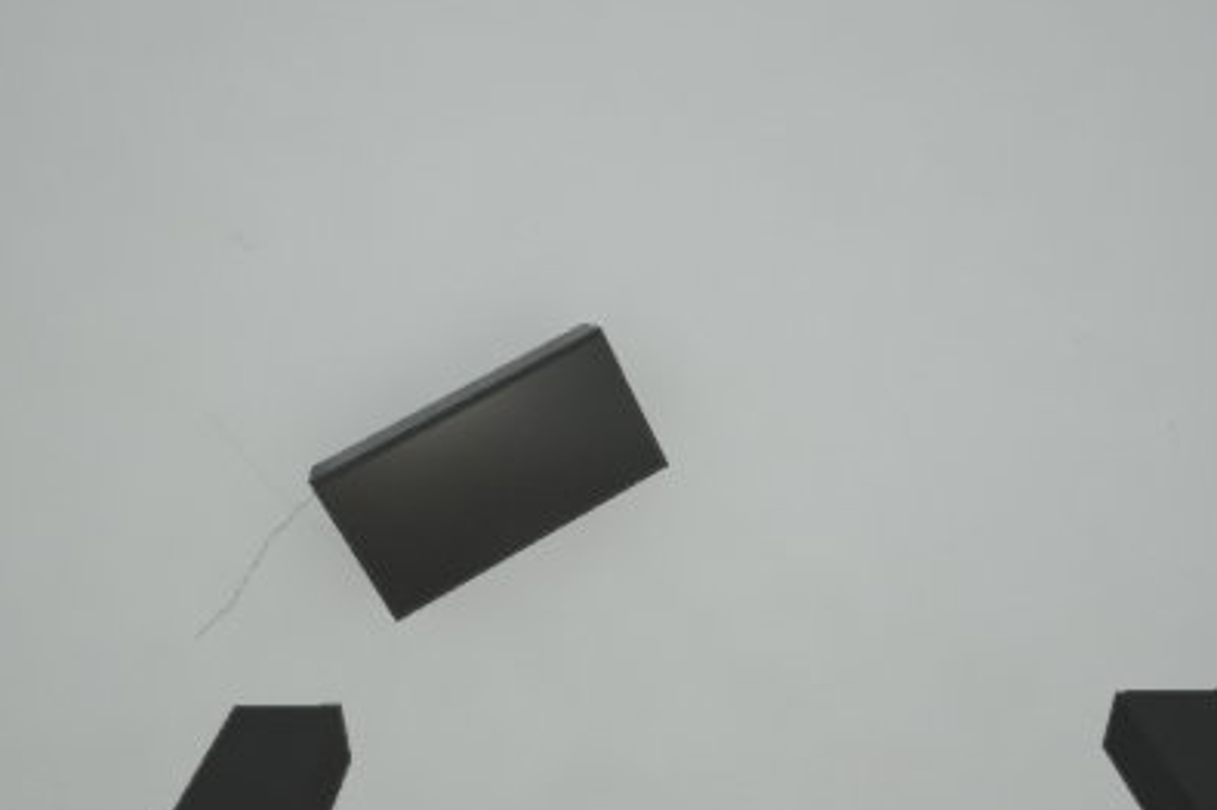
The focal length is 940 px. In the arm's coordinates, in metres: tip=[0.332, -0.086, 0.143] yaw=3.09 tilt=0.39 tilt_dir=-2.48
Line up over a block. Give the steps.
Block: at (488, 469)
Where the gripper would land: (590, 551)
Offset right in the picture ≈ -0.022 m
Offset up in the picture ≈ 0.022 m
Picture right, in the arm's axes = (cos(yaw), sin(yaw)) = (cos(3.09), sin(3.09)) = (-0.999, 0.052)
Picture up, in the arm's axes = (-sin(yaw), cos(yaw)) = (-0.052, -0.999)
Move = offset right × picture right + offset up × picture up = -0.022 × (-0.999, 0.052) + 0.022 × (-0.052, -0.999) = (0.021, -0.023) m
New position = tip + move = (0.332, -0.086) + (0.021, -0.023) = (0.353, -0.109) m
Distance to move = √(0.021² + (-0.023)²) = 0.031 m
Lined up to begin with (within 0.02 m)? 0.031 ≥ 0.02, so no
